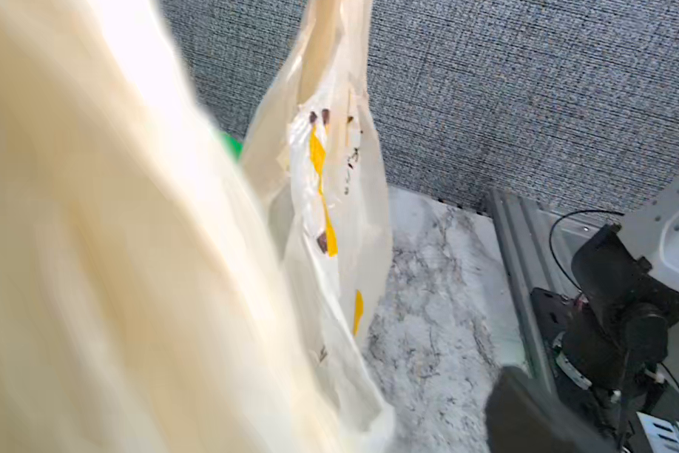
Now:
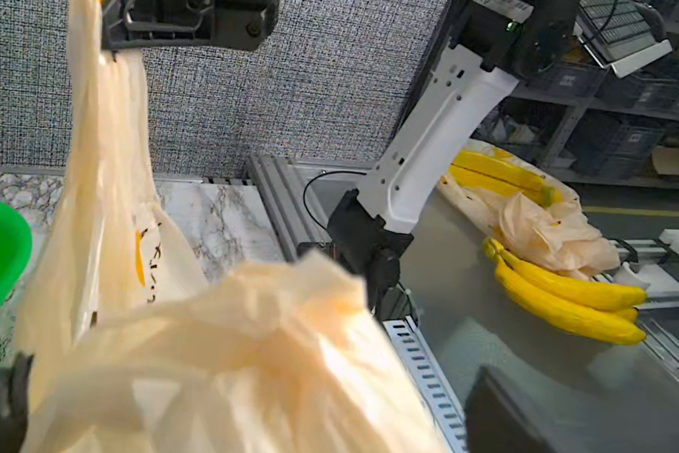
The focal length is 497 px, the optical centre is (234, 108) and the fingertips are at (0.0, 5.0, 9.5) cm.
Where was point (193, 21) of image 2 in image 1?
out of view
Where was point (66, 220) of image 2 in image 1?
[302, 47]
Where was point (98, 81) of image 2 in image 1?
out of view
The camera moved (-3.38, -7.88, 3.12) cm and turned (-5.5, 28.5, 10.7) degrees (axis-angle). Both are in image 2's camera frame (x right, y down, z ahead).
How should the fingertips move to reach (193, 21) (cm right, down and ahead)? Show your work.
Match in image 1: out of view, so can't triangulate
Estimated depth: about 23.3 cm
Right of the camera: about -1.9 cm
Down from the camera: about -3.8 cm
Offset = (right, down, depth) - fingertips = (-1.9, -3.8, 23.3) - (0.0, 5.0, 9.5) = (-1.9, -8.8, 13.8) cm
Between the fingers? no
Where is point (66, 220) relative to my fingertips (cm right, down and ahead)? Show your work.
Match in image 1: (302, 47)
Lens distortion: small
Without the rotation = (302, 47) rotated by (5.5, -28.5, -10.7) degrees = (27, 4)
Disparity in y = 4 - 220 = -216 px
Pixels from centre = 4 - 108 = -104 px
Depth = (focal length * move down - pixels from centre * move ahead) / disparity = (497 * (-7.88) - (-104) * 3.12) / (-216) = (-3916.36 - (-324.48)) / (-216) = -3591.88 / (-216) = 16.6 cm
Right of the camera: about -5.7 cm
Down from the camera: about 3.5 cm
Offset = (right, down, depth) - fingertips = (-5.7, 3.5, 16.6) - (0.0, 5.0, 9.5) = (-5.7, -1.5, 7.1) cm
Between the fingers? no
